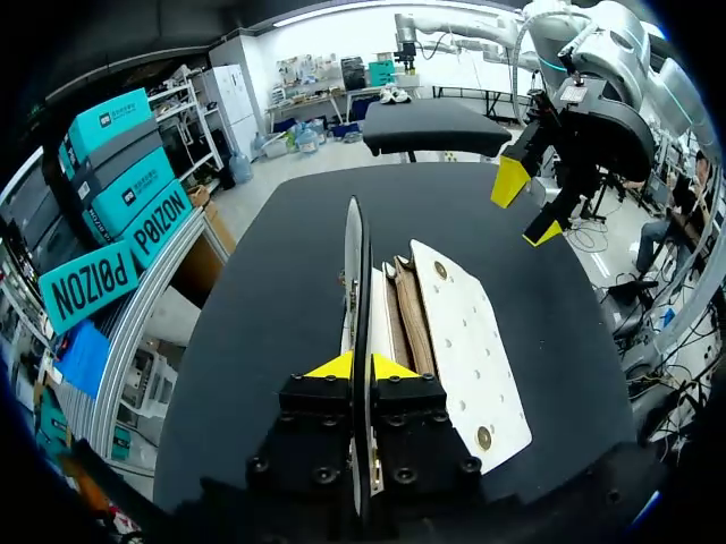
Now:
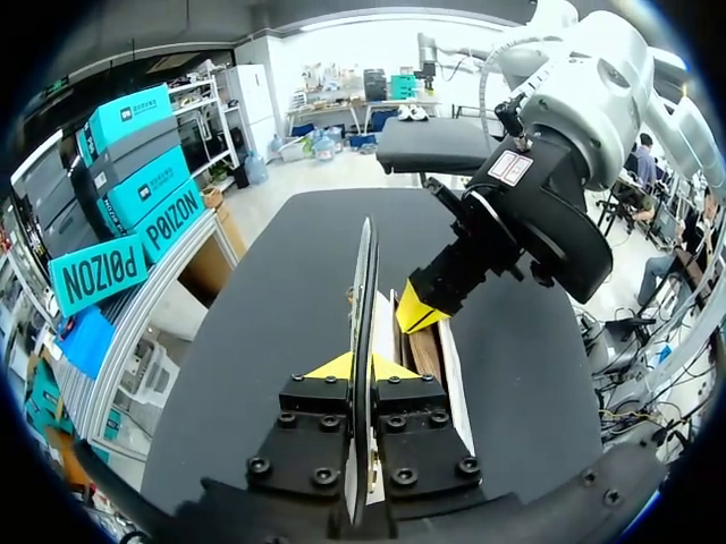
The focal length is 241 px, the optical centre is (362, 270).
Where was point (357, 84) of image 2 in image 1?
[335, 74]
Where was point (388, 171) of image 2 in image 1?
[376, 153]
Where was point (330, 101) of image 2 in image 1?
[309, 94]
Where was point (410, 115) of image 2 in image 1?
[392, 97]
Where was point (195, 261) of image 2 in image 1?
[187, 263]
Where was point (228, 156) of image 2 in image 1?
[212, 159]
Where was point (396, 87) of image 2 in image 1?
[374, 74]
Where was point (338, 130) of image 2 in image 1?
[320, 122]
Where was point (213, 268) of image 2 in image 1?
[206, 269]
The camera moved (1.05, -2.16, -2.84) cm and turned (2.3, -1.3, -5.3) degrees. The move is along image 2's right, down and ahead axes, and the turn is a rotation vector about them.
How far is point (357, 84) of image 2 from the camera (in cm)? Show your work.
Same point in image 1: (335, 74)
Lens distortion: too large to triangulate
Depth ≈ 362.9 cm
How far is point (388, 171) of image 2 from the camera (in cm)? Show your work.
Same point in image 1: (376, 153)
Lens distortion: too large to triangulate
Depth ≈ 104.4 cm
